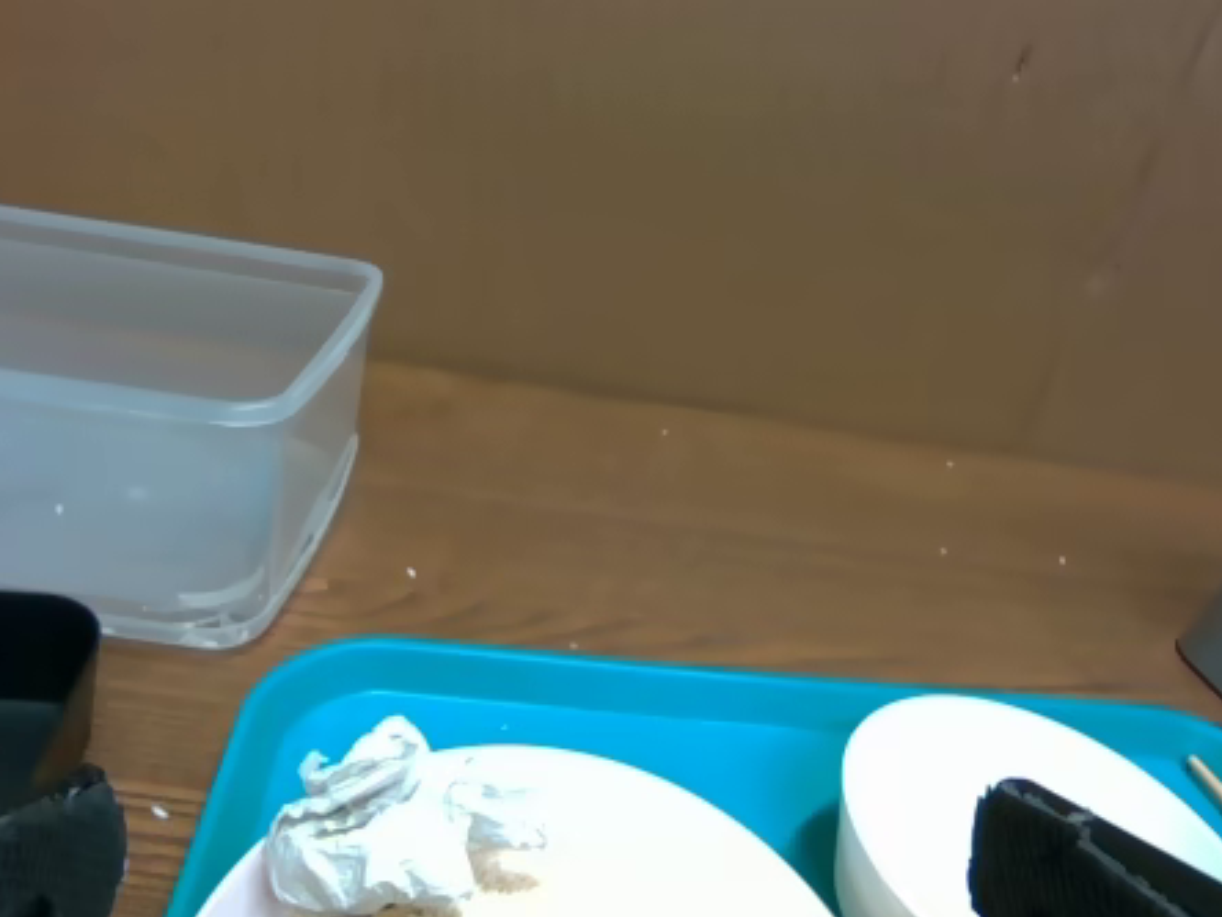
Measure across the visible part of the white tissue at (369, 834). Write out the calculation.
True size ≈ 6.4 cm
Edges: (269, 882), (486, 780)
Size in the image = √((486 - 269)² + (882 - 780)²) = 240 px
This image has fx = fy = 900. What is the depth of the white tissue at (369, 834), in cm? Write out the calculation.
Distance = focal length · true size / size in the image = 900 · 6.4 / 240 = 24.0 cm
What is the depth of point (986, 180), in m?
0.54
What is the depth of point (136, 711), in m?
0.31
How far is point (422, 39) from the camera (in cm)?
51.2
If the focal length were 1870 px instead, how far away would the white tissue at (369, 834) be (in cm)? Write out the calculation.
Distance = focal length · true size / size in the image = 1870 · 6.4 / 240 = 49.9 cm
